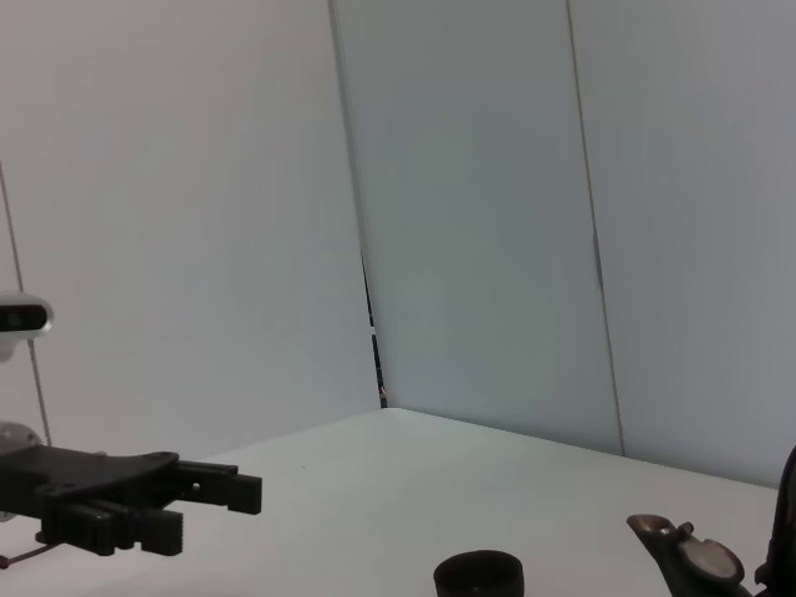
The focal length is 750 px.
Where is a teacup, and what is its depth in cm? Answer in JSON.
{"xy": [479, 576], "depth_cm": 45.2}
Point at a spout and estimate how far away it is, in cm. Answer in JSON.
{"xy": [658, 541], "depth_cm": 30.3}
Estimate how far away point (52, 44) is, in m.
0.772
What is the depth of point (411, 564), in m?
0.522
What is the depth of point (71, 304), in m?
0.788
